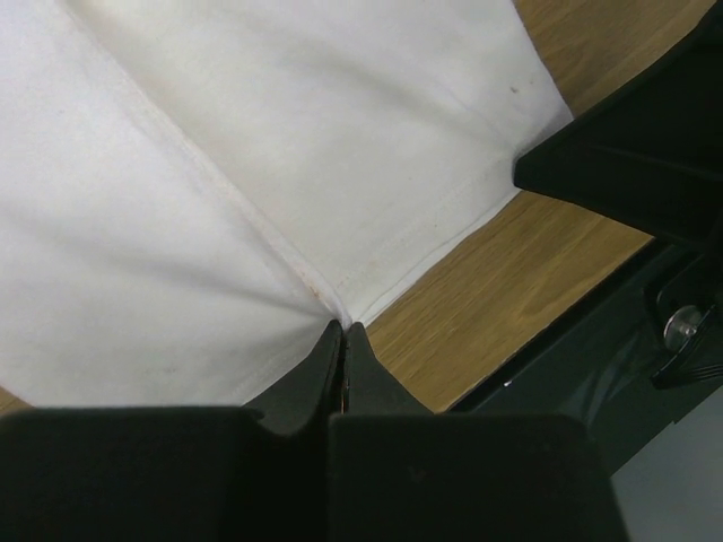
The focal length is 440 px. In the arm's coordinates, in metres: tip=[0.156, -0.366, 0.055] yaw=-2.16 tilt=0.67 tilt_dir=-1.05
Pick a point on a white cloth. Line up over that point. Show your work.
White cloth: at (232, 174)
Spot straight below the gripper: (318, 296)
Error right in the image ≈ -0.030 m
Error up in the image ≈ 0.051 m
Image right, in the arm's axes = (cos(yaw), sin(yaw)) = (cos(-2.16), sin(-2.16)) = (-0.556, -0.831)
Image up, in the arm's axes = (-sin(yaw), cos(yaw)) = (0.831, -0.556)
Move = error right × image right + error up × image up = -0.030 × (-0.556, -0.831) + 0.051 × (0.831, -0.556) = (0.059, -0.003) m
Target = tip + move = (0.156, -0.366) + (0.059, -0.003) = (0.215, -0.369) m
Length of the move = √(0.059² + (-0.003)²) = 0.059 m
Lined up before moving (within 0.02 m)? 0.059 ≥ 0.02, so no
